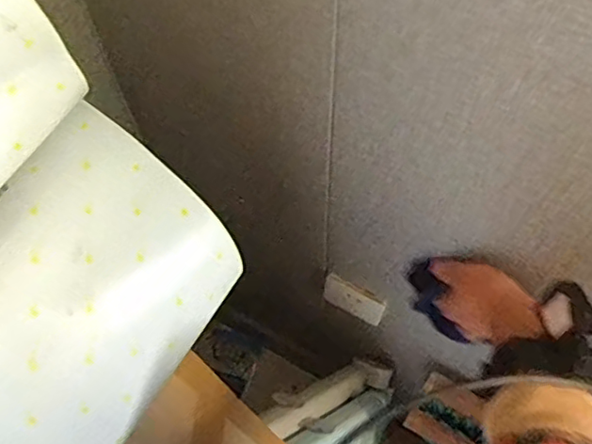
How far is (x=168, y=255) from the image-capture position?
0.231 metres

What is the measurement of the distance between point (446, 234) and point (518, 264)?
0.069 meters

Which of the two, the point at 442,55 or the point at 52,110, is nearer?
the point at 52,110

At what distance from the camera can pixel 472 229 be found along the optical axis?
51.0cm

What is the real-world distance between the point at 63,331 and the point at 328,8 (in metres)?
0.276

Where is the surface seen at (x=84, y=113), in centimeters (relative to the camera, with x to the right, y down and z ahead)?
(-8.1, -4.2, 22.9)

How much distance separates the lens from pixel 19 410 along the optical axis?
0.198 m

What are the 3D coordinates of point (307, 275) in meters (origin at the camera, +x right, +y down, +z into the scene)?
(0.016, 0.074, 0.817)

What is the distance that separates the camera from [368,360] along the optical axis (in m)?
0.935

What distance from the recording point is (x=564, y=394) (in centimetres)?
36.0

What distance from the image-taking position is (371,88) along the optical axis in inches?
16.94

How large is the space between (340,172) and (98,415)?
0.376 metres

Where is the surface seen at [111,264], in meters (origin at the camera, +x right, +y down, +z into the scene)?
(-0.067, 0.016, 0.217)

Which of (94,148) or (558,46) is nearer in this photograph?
(94,148)

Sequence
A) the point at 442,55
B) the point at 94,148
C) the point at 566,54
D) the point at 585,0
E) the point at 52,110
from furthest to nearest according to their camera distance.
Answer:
the point at 442,55, the point at 566,54, the point at 585,0, the point at 94,148, the point at 52,110

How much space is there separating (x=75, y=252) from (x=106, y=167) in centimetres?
3.4

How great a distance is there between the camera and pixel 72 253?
0.693ft

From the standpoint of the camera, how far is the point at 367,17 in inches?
14.88

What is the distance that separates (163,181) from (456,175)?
290mm

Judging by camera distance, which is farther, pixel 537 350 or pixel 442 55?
pixel 537 350

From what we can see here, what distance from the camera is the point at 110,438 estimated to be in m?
0.225

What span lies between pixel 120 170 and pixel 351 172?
34.1 centimetres

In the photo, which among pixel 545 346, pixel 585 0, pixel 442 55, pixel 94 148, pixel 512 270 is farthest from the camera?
pixel 512 270
